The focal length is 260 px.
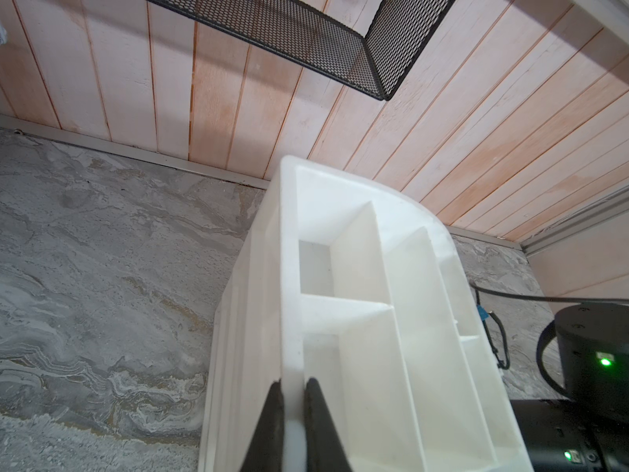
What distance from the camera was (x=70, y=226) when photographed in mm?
306

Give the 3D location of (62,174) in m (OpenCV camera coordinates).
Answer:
(-0.338, -0.077, 0.330)

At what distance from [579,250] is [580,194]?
13.8 centimetres

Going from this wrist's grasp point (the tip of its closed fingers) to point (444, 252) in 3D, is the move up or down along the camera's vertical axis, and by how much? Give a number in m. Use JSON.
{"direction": "up", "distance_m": 0.040}

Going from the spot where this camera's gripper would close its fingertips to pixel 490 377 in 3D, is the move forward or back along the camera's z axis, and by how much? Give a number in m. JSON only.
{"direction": "forward", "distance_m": 0.093}

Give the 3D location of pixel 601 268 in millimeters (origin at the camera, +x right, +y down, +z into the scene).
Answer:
(646, 69, 648)

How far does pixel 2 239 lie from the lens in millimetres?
271

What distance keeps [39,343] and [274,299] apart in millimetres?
301

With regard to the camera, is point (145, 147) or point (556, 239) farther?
point (556, 239)

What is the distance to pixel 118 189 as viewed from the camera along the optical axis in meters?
0.35

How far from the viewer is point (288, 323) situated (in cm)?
10.1

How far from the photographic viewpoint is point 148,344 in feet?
0.94

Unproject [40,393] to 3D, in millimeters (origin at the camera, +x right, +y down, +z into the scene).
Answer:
(-262, 141, 229)

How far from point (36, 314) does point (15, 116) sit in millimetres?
296

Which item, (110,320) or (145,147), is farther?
(145,147)

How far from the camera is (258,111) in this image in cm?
39.8

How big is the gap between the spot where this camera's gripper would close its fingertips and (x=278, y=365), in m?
0.01

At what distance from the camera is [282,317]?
0.10 meters

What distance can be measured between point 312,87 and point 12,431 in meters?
0.48

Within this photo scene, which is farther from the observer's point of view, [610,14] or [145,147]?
[145,147]

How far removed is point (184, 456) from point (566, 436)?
1.056ft

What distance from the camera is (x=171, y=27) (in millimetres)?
305

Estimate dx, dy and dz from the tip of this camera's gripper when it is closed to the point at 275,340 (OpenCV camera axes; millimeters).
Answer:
(-9, -13, 12)

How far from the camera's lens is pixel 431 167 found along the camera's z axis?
525 mm

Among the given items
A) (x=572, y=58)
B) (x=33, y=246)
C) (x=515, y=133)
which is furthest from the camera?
(x=515, y=133)

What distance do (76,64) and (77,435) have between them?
0.40m

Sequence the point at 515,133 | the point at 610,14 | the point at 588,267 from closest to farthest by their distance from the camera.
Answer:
the point at 610,14
the point at 515,133
the point at 588,267
